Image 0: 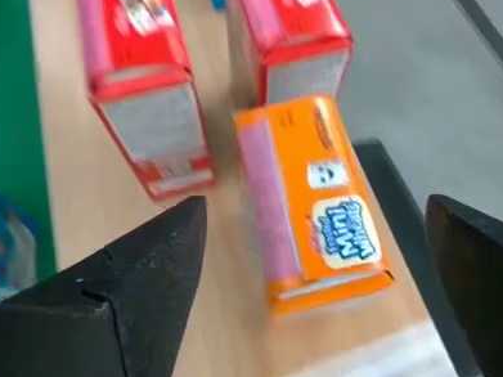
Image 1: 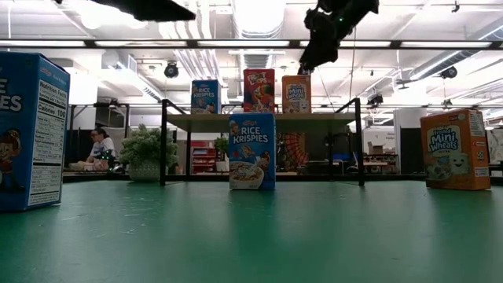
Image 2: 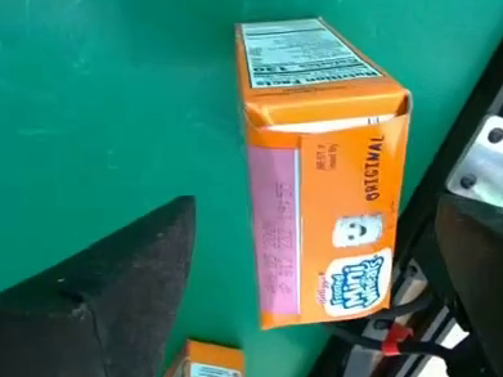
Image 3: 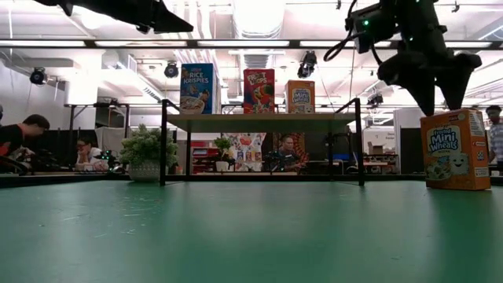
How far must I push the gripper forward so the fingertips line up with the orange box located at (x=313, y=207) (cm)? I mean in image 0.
2.5 cm
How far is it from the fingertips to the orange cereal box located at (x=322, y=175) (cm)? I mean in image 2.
1.4 cm
